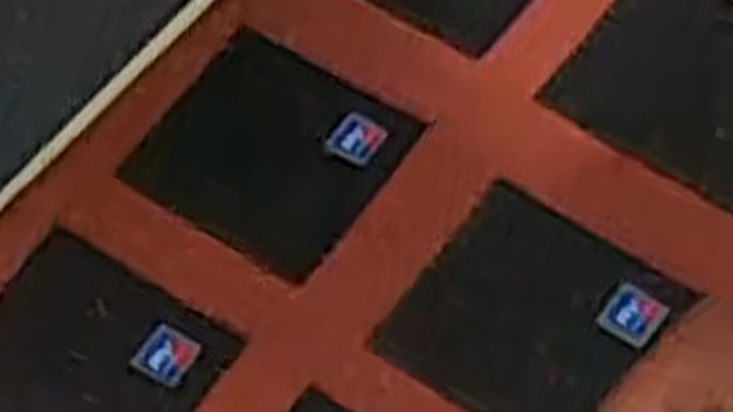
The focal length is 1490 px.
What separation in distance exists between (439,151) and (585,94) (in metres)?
0.065

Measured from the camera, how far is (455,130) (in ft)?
2.000

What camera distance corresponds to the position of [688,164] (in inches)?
23.55

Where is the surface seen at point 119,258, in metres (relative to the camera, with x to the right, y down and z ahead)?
(-0.099, 0.021, 0.599)

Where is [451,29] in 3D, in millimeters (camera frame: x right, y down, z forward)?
(36, -76, 643)

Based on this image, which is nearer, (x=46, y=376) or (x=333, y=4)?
(x=46, y=376)

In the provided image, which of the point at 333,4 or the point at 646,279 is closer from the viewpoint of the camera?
the point at 646,279

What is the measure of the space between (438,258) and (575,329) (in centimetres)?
6.0

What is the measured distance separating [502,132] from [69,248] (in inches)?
7.14

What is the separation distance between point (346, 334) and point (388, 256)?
3.7cm

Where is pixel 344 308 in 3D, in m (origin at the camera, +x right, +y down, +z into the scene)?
(-0.008, 0.039, 0.575)

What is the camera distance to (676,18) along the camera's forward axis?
621 millimetres

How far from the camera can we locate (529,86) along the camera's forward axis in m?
0.617

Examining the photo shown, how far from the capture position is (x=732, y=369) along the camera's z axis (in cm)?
40.9

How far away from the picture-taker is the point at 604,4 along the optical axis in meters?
0.623

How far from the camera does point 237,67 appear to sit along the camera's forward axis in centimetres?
62.2

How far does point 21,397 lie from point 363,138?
171 mm

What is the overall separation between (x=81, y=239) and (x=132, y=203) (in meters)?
0.025

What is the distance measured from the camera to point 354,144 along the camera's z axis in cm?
61.3

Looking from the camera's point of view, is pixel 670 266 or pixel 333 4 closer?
pixel 670 266

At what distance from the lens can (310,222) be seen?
60.8cm
